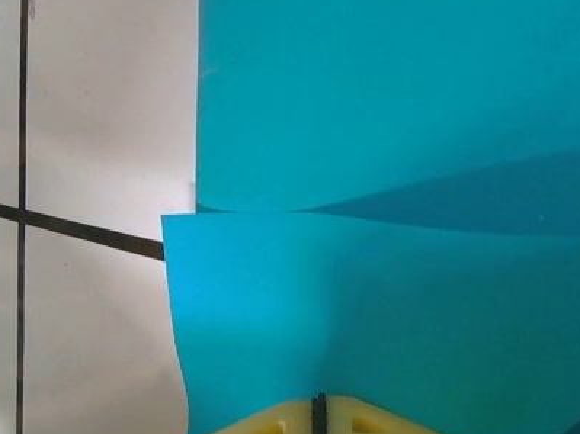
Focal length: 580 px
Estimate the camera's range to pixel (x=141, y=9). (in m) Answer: Around 0.124 m
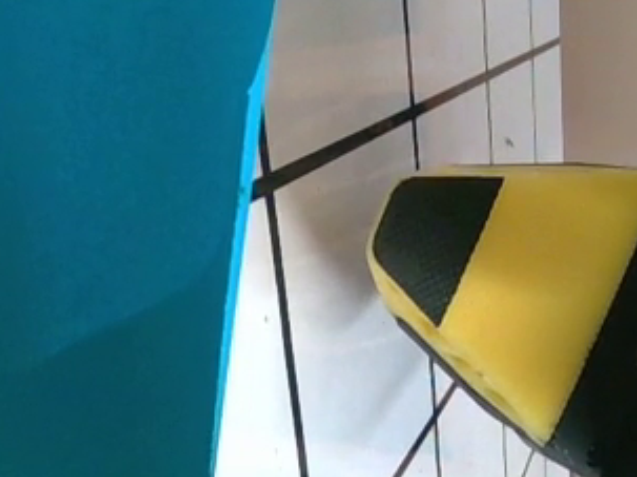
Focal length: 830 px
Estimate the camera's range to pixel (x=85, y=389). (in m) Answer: Around 0.094 m
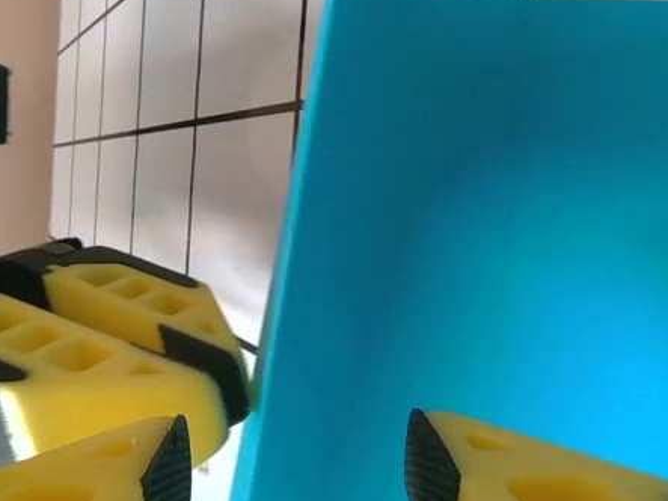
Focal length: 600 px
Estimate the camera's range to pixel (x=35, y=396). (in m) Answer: Around 0.103 m
